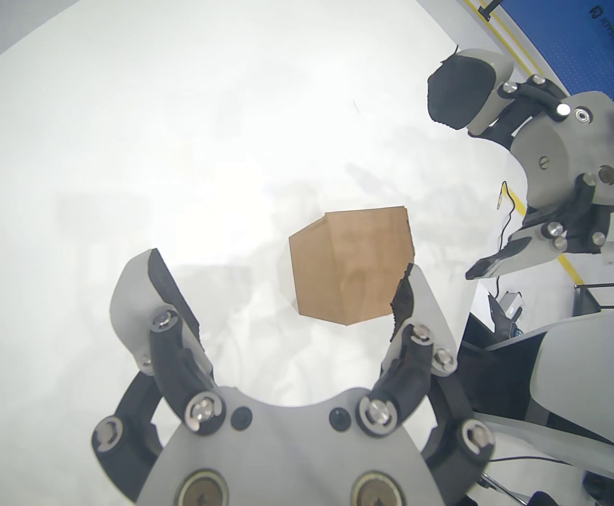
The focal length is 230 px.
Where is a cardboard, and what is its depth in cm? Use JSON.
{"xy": [350, 258], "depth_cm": 16.6}
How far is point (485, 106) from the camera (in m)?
0.15
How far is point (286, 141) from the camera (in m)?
0.25
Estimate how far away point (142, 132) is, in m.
0.20
